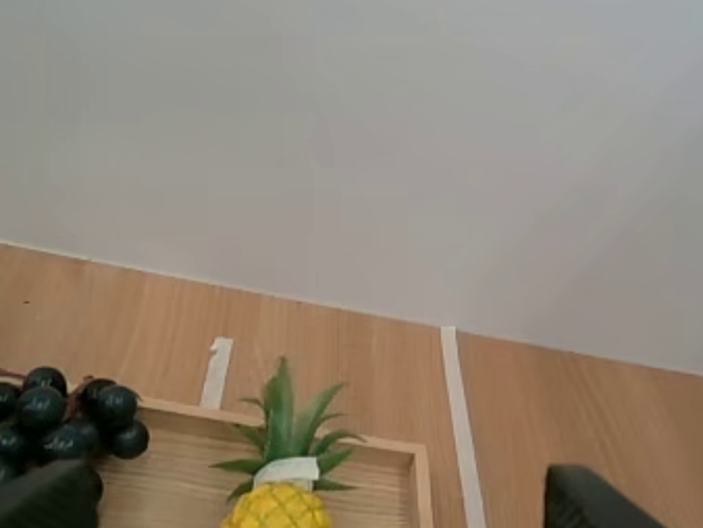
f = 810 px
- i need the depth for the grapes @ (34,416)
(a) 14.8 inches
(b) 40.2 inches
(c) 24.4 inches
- (a) 14.8 inches
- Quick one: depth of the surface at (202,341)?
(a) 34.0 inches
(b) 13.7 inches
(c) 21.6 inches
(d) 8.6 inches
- (c) 21.6 inches
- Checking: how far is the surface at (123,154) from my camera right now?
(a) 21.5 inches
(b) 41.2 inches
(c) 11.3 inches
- (a) 21.5 inches
